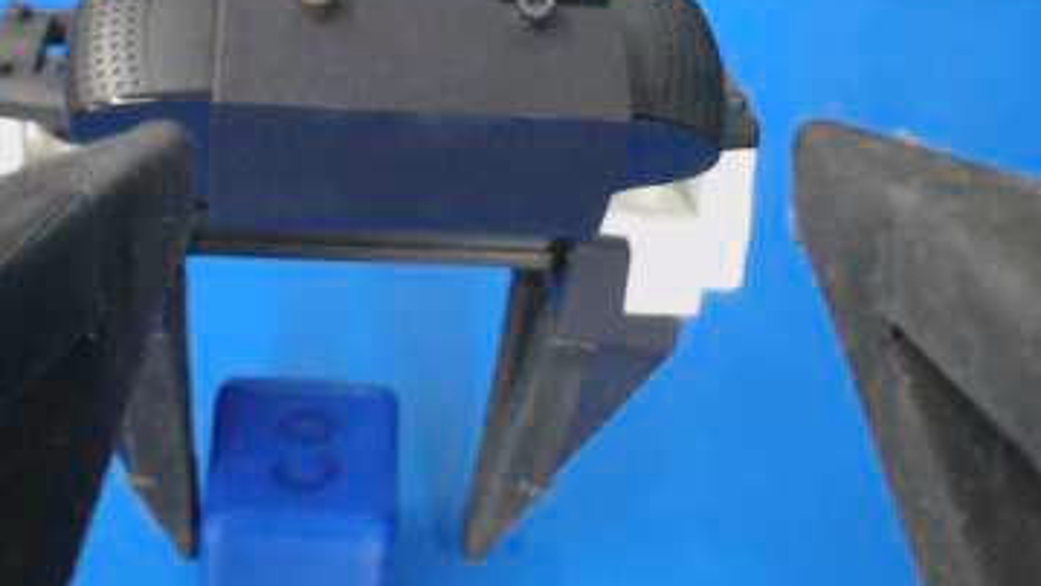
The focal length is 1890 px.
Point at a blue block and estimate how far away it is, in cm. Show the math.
Position in the image: (305, 454)
Edge pixels: (204, 509), (395, 509)
Size in pixels = 395 - 204 = 191 px
Real size ≈ 3.6 cm
Depth = focal length × real size / size in pixels = 1890 × 3.6 / 191 = 35.6 cm
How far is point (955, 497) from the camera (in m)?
0.125
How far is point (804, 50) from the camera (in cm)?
55.6
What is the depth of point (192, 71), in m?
0.259
